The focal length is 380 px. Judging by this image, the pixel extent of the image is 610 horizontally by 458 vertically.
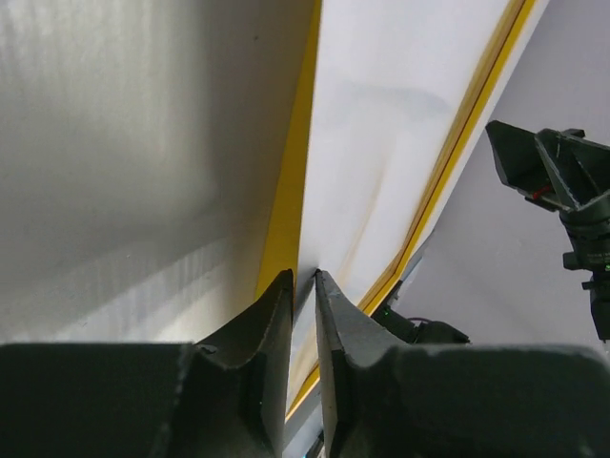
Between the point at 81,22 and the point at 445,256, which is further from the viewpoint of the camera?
the point at 445,256

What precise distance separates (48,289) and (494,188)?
79.8 centimetres

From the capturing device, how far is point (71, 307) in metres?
0.097

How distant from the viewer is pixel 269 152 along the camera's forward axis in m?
0.138

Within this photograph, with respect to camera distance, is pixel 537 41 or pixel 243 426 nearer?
pixel 243 426

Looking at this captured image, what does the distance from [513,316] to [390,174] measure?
0.736 metres

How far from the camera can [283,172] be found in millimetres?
151

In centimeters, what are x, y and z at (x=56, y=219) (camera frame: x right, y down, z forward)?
(-5.5, -0.3, 8.2)

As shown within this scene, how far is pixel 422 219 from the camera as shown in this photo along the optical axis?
0.464 meters

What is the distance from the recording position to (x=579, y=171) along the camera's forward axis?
0.334 m

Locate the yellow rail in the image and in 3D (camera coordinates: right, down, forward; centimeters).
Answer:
(286, 191), at (-0.8, -1.8, 15.4)

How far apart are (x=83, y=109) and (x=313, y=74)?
76 millimetres

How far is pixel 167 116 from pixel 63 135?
2.5 cm

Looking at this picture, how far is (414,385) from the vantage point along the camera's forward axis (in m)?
0.032

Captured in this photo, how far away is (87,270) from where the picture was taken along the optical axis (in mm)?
96

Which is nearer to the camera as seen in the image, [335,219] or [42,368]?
[42,368]

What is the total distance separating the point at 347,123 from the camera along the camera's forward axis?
164mm

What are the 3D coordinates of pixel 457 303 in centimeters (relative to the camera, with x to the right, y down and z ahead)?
(36.8, 16.8, 90.3)
